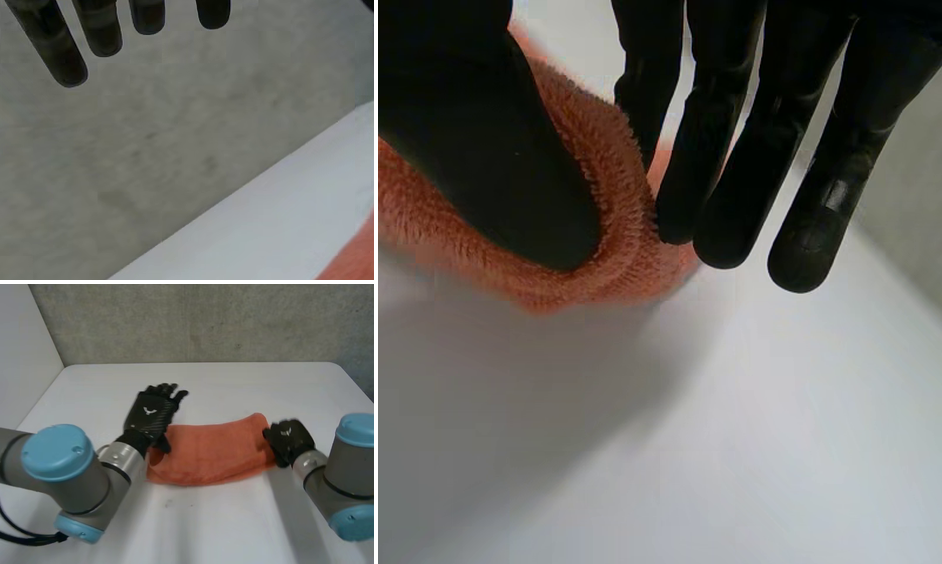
Tell me the distance between the camera and the spot at pixel x=98, y=71.
(1) 68.3 cm (2) 35.9 cm
(1)
Looking at this photo, is the spot at pixel x=238, y=45 farther from the camera than the spot at pixel x=43, y=151?
(1) No (2) Yes
(2)
Find the depth of the spot at pixel x=253, y=198.
(1) 151.3 cm (2) 64.4 cm (3) 98.7 cm (4) 42.0 cm
(2)
whats closer to the camera the spot at pixel x=30, y=109 or the spot at pixel x=218, y=30
(1) the spot at pixel x=30, y=109 (2) the spot at pixel x=218, y=30
(1)
distance from camera to the spot at pixel x=182, y=103?
(1) 73.4 cm (2) 136.6 cm (3) 39.5 cm
(1)
